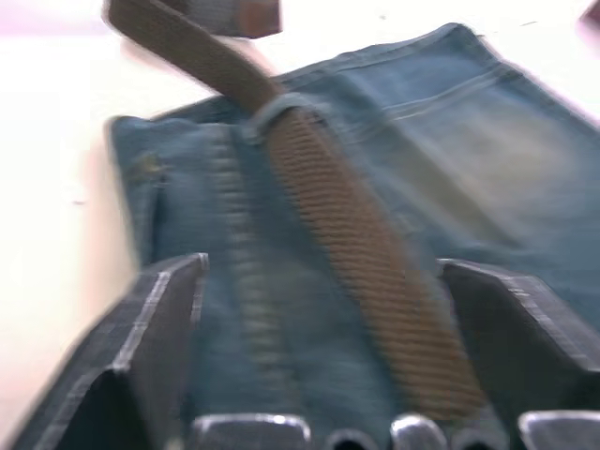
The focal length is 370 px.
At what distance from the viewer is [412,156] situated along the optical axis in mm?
240

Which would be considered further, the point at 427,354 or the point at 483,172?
the point at 483,172

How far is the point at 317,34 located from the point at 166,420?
0.31 meters

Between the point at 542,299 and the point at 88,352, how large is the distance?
82 millimetres

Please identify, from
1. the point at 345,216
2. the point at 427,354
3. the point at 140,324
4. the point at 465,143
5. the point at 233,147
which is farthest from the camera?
the point at 465,143

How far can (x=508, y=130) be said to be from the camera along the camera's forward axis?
0.885 feet

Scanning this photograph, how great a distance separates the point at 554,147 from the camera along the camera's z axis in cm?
26.6

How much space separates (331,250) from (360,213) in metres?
0.02

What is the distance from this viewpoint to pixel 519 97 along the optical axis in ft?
0.97

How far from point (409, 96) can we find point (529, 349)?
0.24 m

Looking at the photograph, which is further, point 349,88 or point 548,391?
point 349,88

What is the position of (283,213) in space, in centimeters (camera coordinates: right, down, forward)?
(-0.9, -0.6, 18.7)

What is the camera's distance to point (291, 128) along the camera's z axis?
19.4 cm

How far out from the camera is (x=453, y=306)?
0.10 m

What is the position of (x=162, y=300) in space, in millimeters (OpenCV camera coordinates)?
(-27, 15, 71)

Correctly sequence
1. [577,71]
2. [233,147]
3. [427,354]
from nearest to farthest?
1. [427,354]
2. [233,147]
3. [577,71]

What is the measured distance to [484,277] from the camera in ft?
0.27

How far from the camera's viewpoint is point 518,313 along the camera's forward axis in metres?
0.07

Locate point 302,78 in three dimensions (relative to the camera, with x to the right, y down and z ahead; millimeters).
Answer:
(1, -107, 267)

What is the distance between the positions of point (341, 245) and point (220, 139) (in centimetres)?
9.4

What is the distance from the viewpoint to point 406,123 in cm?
25.8

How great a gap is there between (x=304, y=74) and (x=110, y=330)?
0.25 m
